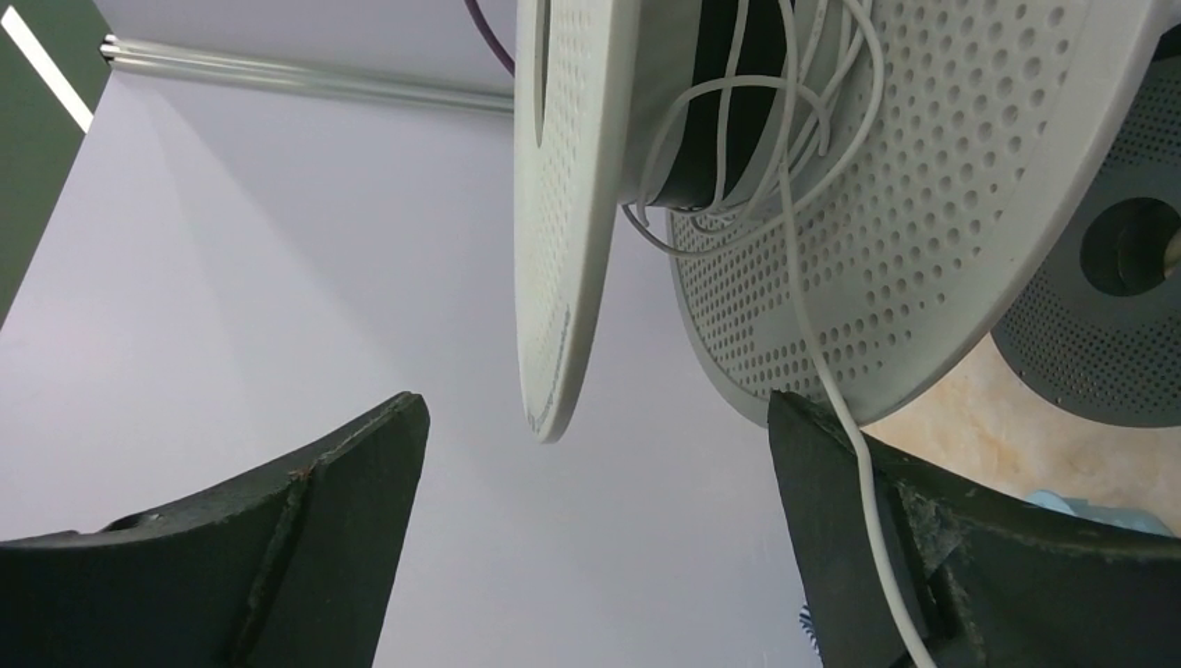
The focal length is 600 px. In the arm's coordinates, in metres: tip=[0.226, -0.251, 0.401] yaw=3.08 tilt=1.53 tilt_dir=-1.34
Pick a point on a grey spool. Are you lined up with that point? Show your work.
Grey spool: pixel (1088, 330)
Going straight down, the gripper lands at: (750, 418)
Offset right in the image ~ -0.129 m (measured in the arm's xy plane; from this camera angle, the point appears right of the landing spot)
Offset up in the image ~ 0.098 m
Image right, in the arm's axes = (cos(yaw), sin(yaw)) = (cos(3.08), sin(3.08)) = (-0.998, 0.062)
Image up, in the arm's axes = (-sin(yaw), cos(yaw)) = (-0.062, -0.998)
Move = offset right * image right + offset up * image up = -0.129 * (-0.998, 0.062) + 0.098 * (-0.062, -0.998) = (0.123, -0.106) m
Target = tip + move = (0.226, -0.251) + (0.123, -0.106) = (0.349, -0.357) m
Length of the move = sqrt(0.123**2 + (-0.106)**2) = 0.162 m
Lined up (within 0.02 m)? 0.162 >= 0.02, so no
